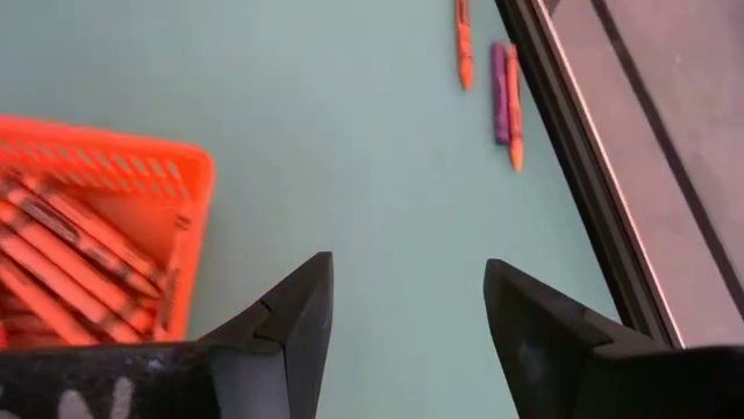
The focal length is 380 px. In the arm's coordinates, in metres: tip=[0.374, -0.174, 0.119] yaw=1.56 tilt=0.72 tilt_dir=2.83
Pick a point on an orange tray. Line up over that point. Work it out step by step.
Orange tray: at (94, 220)
Where the gripper would land: (343, 306)
Gap right in the picture ≈ -0.120 m
Gap up in the picture ≈ 0.034 m
Picture right, in the arm's axes = (cos(yaw), sin(yaw)) = (cos(1.56), sin(1.56)) = (0.011, 1.000)
Picture up, in the arm's axes = (-sin(yaw), cos(yaw)) = (-1.000, 0.011)
Move = gap right · picture right + gap up · picture up = -0.120 · (0.011, 1.000) + 0.034 · (-1.000, 0.011) = (-0.035, -0.120) m
Target = tip + move = (0.374, -0.174) + (-0.035, -0.120) = (0.339, -0.294) m
Distance to move = √((-0.035)² + (-0.120)²) = 0.125 m
Lined up to begin with (within 0.02 m)? 0.125 ≥ 0.02, so no
